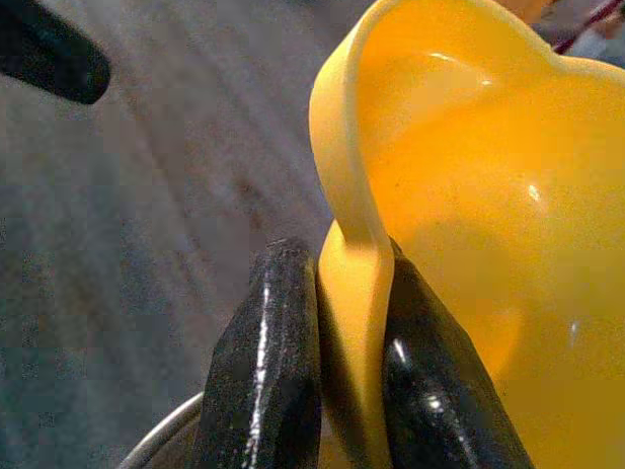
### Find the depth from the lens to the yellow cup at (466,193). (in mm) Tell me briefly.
133 mm or so.

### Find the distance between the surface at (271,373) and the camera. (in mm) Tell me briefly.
Looks like 57 mm.

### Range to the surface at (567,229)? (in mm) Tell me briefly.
136 mm from the camera.

